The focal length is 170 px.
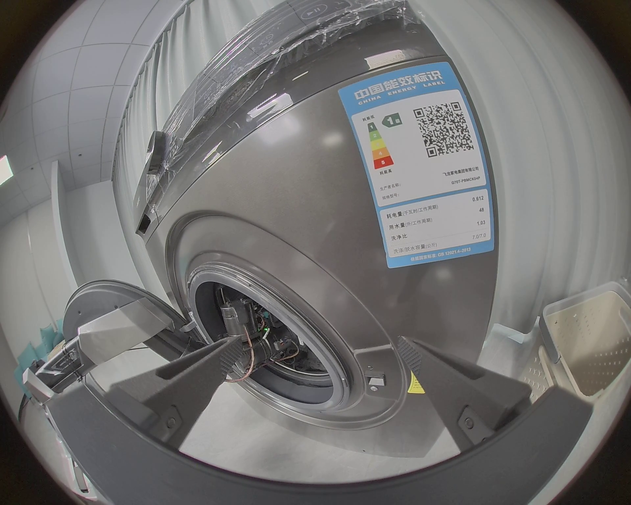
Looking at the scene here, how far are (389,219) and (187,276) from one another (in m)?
0.317

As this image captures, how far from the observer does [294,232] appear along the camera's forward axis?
0.393ft

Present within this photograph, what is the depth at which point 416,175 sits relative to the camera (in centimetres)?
7.6

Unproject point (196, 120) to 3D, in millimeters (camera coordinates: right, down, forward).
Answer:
(-106, -117, 108)

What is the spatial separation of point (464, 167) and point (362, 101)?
63mm

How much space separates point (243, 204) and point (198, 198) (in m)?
0.066

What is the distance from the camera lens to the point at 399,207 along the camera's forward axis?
8.5 cm

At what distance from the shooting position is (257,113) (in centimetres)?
9.3

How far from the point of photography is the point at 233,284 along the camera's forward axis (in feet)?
0.596

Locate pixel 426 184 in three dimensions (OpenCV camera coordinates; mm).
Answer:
(57, -35, 75)

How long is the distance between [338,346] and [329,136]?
0.175 m

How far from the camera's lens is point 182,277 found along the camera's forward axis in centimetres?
26.5

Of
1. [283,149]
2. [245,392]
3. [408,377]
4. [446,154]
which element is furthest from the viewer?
[245,392]

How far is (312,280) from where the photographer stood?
0.134 m

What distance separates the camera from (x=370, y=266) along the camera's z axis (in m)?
0.106

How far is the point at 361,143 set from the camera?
0.081 m

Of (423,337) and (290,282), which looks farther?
(290,282)

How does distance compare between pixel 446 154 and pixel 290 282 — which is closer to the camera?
pixel 446 154

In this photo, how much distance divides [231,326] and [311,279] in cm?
20.5

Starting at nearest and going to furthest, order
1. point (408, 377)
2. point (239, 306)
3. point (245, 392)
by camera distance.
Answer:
point (408, 377) < point (239, 306) < point (245, 392)

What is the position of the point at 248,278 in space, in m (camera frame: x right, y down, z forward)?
(-0.071, 0.027, 0.172)

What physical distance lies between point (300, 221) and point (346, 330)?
101 mm
